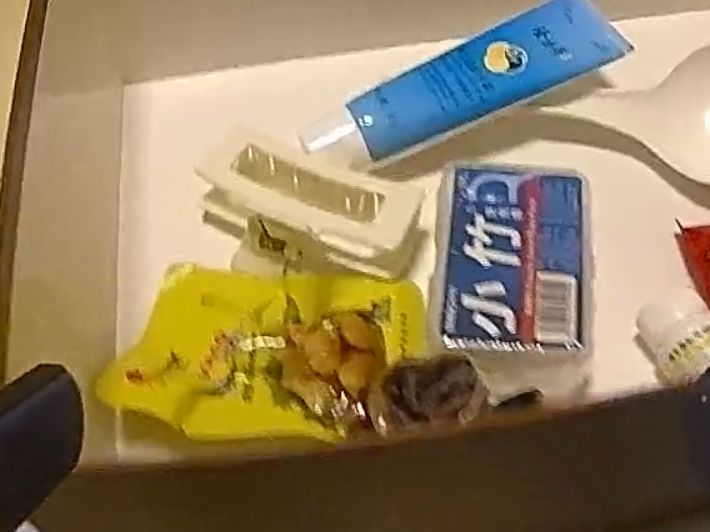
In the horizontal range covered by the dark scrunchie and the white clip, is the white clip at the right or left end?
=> left
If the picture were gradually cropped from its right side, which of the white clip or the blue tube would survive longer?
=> the white clip
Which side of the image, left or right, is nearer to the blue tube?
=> right
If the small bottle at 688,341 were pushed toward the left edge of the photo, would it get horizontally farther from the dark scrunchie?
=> no
